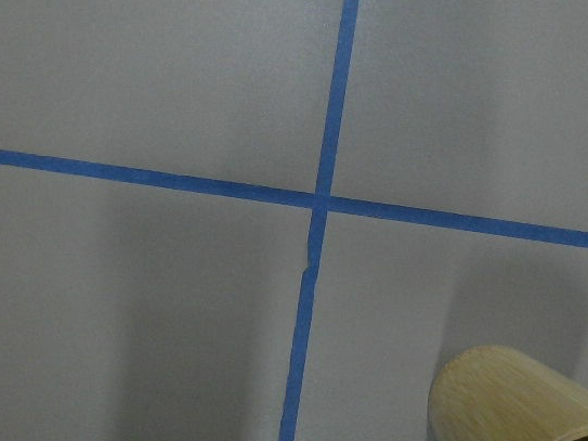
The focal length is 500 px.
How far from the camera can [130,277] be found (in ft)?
1.08

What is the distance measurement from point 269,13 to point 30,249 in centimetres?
22.3

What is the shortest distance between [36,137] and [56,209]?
0.166ft

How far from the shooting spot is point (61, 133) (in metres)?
0.33

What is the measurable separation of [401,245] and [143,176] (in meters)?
0.17

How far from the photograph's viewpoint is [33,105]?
1.091 ft

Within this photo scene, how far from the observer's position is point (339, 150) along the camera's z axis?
1.069 feet

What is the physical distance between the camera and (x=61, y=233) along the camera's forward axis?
1.090 ft

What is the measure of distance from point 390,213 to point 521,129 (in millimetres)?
99

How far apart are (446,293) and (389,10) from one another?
18.7 cm

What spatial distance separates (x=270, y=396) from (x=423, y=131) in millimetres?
199

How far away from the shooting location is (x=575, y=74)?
32.0 centimetres

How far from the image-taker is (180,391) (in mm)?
330

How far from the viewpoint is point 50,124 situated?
1.090 ft

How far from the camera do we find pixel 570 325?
0.32 metres

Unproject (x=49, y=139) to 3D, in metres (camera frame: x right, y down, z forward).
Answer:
(-0.164, -0.054, 0.332)

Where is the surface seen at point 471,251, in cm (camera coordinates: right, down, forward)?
(11.4, 2.0, 32.3)

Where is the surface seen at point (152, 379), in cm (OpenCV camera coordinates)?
(-9.3, 10.5, 33.0)
